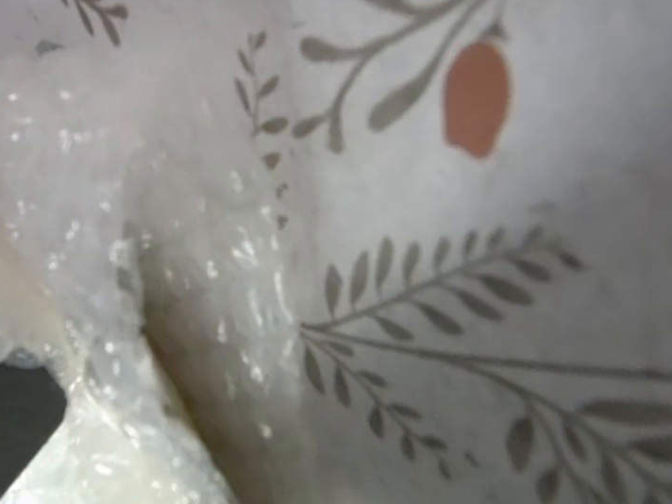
**Question:** The spot at pixel 613,467 from the spot at pixel 377,122, distance (centimetres)?
**Answer:** 4.2 centimeters.

**Question:** How far is it from the spot at pixel 239,291 over to the spot at pixel 477,395 (centimetres)?
**Answer:** 3.7 centimeters.

**Question:** Between the spot at pixel 224,264 and the spot at pixel 343,37, what's closest to the camera?
**Answer:** The spot at pixel 343,37.

**Question:** Where along the depth axis is the spot at pixel 477,395, counting from the camera (centimetres)?
**Answer:** 8.1 centimeters.

**Question:** What is the depth value of the spot at pixel 239,291 (centimetres)?
**Answer:** 9.8 centimeters.

